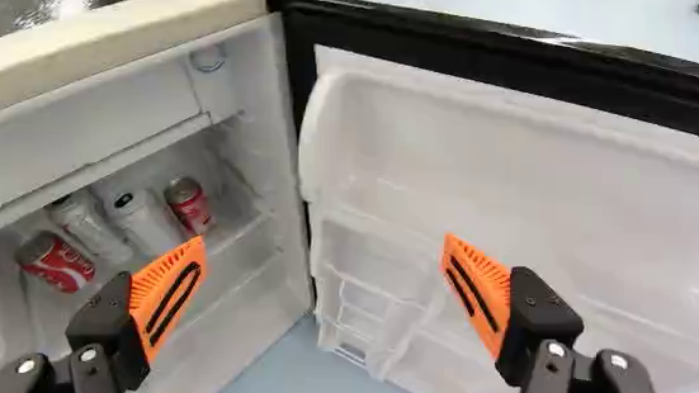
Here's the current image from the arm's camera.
The distance from the camera to the cans at (x=56, y=259) is 17 inches.
